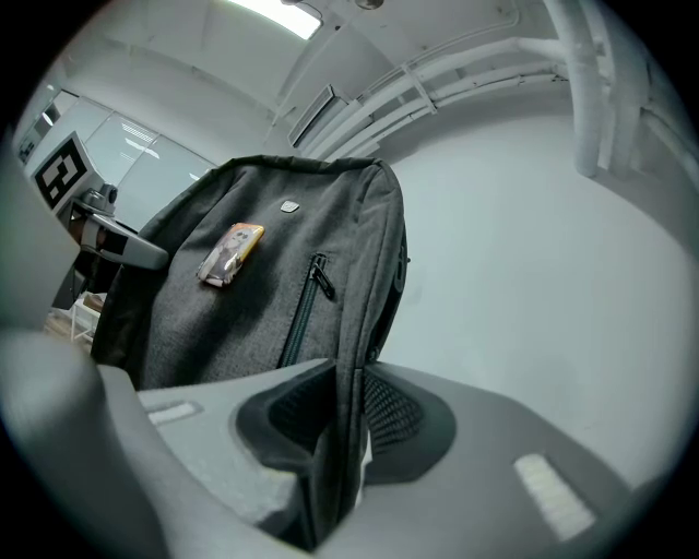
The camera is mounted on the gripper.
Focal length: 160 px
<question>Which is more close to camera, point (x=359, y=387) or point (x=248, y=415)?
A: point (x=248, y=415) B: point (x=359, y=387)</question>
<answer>A</answer>
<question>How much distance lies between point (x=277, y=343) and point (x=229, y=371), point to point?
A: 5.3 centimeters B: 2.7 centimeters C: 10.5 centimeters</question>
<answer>A</answer>
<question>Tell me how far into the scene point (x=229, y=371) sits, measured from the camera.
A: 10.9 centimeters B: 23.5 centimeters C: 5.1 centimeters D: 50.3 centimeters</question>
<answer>A</answer>
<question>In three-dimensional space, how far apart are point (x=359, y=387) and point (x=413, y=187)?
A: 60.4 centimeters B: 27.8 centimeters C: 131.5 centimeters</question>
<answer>C</answer>
